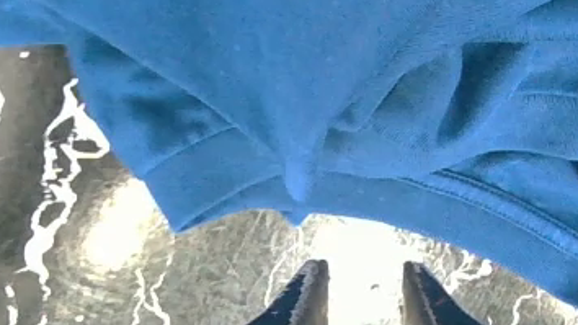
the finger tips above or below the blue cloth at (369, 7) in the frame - below
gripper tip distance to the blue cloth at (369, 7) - 0.065 metres
